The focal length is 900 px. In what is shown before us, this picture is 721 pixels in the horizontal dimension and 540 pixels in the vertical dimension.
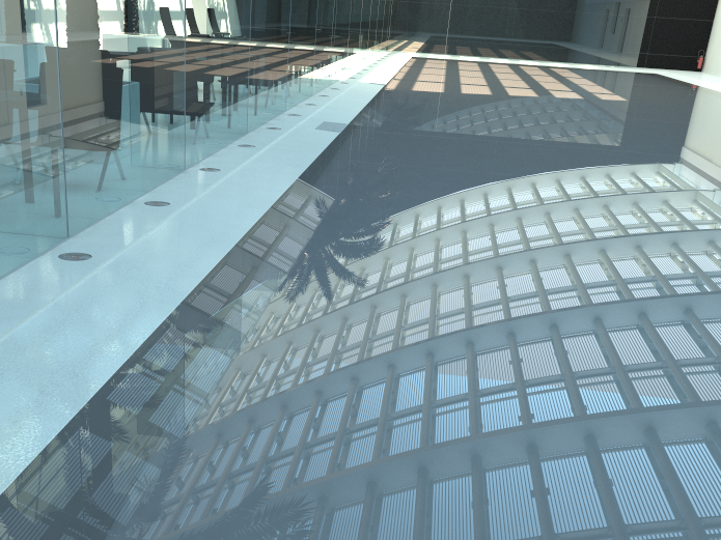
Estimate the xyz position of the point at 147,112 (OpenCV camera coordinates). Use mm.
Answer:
(-1663, -1207, 7339)

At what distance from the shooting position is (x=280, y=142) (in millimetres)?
10974

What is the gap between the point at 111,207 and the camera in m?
6.61

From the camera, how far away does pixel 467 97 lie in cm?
1921

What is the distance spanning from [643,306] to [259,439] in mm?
3021

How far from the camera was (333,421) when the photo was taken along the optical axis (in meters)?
3.54

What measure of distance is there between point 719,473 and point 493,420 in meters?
0.86

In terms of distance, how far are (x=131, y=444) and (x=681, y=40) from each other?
37650 millimetres

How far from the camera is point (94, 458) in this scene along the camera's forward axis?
3057 mm

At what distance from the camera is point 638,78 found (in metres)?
31.0

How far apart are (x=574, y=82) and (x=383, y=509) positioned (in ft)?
82.2

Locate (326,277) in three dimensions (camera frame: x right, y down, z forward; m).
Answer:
(-0.21, 0.05, 5.59)

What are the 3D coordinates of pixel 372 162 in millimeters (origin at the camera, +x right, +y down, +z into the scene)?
(121, -1123, 10188)

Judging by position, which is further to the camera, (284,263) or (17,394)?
(284,263)

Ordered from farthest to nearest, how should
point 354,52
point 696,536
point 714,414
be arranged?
point 354,52 → point 714,414 → point 696,536

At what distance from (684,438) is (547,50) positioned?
113 feet

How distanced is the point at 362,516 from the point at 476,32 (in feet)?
116

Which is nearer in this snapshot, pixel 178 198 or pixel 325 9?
pixel 178 198

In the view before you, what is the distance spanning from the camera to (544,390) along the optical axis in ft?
13.3

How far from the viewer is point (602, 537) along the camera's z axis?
285 centimetres

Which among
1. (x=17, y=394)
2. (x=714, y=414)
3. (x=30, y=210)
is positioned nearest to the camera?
(x=17, y=394)

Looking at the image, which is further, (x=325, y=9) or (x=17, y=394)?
(x=325, y=9)

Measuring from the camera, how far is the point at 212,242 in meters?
6.19
